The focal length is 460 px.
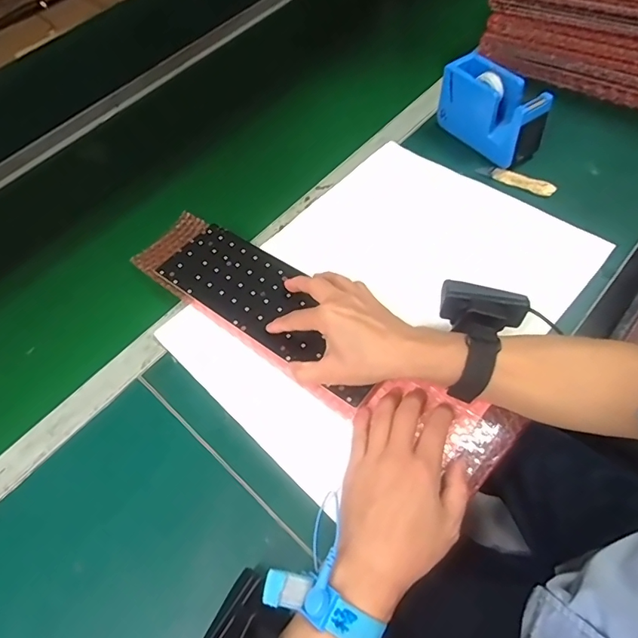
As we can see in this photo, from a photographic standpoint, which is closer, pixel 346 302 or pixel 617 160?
pixel 346 302

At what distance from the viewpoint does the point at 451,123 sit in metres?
0.587

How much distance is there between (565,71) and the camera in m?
0.608

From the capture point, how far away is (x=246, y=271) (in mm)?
500

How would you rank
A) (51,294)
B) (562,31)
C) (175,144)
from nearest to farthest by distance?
(562,31), (51,294), (175,144)

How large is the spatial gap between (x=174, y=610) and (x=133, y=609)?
32 millimetres

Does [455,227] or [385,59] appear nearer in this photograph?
[455,227]

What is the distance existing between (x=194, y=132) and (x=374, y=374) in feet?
2.745

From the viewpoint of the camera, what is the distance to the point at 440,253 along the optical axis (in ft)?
2.093

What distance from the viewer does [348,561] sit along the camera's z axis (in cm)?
30.7

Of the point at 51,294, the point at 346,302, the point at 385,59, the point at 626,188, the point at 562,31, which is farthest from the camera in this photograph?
the point at 385,59

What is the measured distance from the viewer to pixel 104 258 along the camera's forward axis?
0.963m

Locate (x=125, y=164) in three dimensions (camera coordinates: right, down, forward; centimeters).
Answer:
(-39.7, -31.8, 94.2)

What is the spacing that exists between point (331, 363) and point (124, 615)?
24.8 cm

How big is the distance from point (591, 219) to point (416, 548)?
1.291 ft

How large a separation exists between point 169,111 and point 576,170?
78.6 centimetres

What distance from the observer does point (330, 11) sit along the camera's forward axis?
45.18 inches

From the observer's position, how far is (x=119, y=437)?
1.407ft

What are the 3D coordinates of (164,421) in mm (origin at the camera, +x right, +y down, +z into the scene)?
(-146, 97, 432)

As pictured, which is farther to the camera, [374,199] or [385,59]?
[385,59]

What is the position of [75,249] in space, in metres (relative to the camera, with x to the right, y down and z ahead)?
(-0.496, -0.142, 0.932)

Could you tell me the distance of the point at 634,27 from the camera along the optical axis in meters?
0.530

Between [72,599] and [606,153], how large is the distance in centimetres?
69.4
